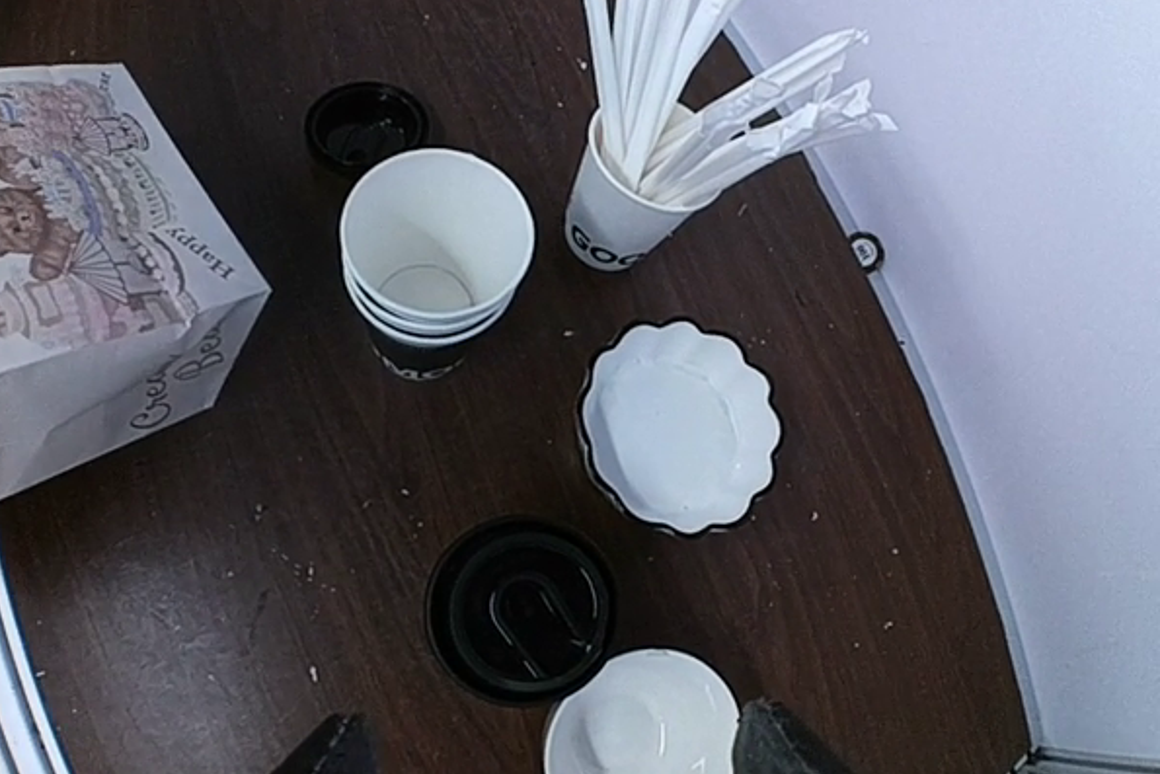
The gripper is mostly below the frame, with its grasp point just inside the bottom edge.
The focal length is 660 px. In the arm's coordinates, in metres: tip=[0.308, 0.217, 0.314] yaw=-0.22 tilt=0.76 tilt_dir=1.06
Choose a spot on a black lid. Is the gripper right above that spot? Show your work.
Black lid: at (521, 591)
Spot straight below the gripper: (442, 652)
Error right in the image ≈ 0.034 m
Error up in the image ≈ 0.027 m
Image right, in the arm's axes = (cos(yaw), sin(yaw)) = (cos(-0.22), sin(-0.22)) = (0.976, -0.218)
Image up, in the arm's axes = (-sin(yaw), cos(yaw)) = (0.218, 0.976)
Move = error right * image right + error up * image up = 0.034 * (0.976, -0.218) + 0.027 * (0.218, 0.976) = (0.039, 0.019) m
New position = tip + move = (0.308, 0.217) + (0.039, 0.019) = (0.347, 0.236) m
Distance to move = sqrt(0.039^2 + 0.019^2) = 0.043 m
Lined up (within 0.02 m)? 0.043 >= 0.02, so no
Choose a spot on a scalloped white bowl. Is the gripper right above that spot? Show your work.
Scalloped white bowl: at (681, 429)
Spot straight below the gripper: (442, 652)
Error right in the image ≈ 0.167 m
Error up in the image ≈ 0.132 m
Image right, in the arm's axes = (cos(yaw), sin(yaw)) = (cos(-0.22), sin(-0.22)) = (0.976, -0.218)
Image up, in the arm's axes = (-sin(yaw), cos(yaw)) = (0.218, 0.976)
Move = error right * image right + error up * image up = 0.167 * (0.976, -0.218) + 0.132 * (0.218, 0.976) = (0.192, 0.092) m
New position = tip + move = (0.308, 0.217) + (0.192, 0.092) = (0.500, 0.309) m
Distance to move = sqrt(0.192^2 + 0.092^2) = 0.213 m
Lined up (within 0.02 m)? 0.213 >= 0.02, so no
